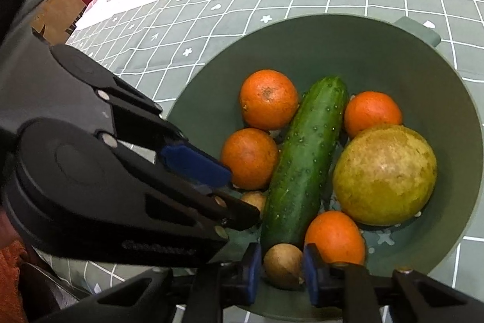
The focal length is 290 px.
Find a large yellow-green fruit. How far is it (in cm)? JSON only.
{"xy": [385, 173], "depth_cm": 15.1}
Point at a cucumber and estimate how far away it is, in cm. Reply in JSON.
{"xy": [300, 175], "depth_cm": 18.9}
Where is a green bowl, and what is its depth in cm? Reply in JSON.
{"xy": [372, 53], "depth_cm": 18.8}
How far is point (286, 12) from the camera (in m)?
0.31
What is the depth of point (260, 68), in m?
0.21
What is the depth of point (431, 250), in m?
0.13
